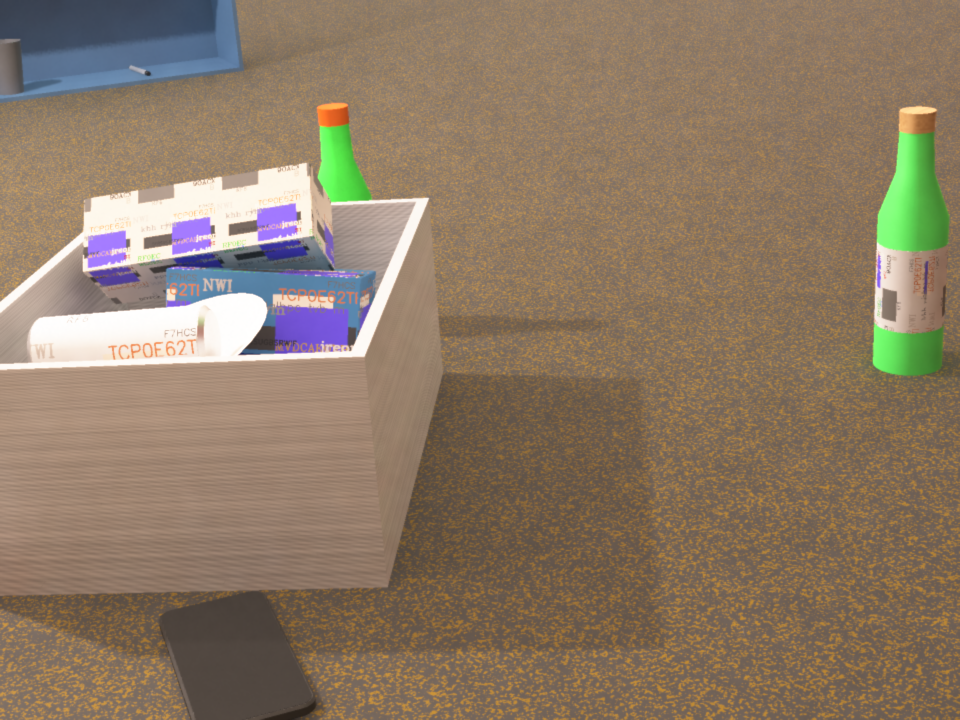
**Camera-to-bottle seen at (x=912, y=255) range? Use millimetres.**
1242 millimetres.

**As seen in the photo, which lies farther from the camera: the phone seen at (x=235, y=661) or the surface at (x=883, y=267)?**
The surface at (x=883, y=267).

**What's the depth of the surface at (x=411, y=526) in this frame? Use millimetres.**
1072 millimetres.

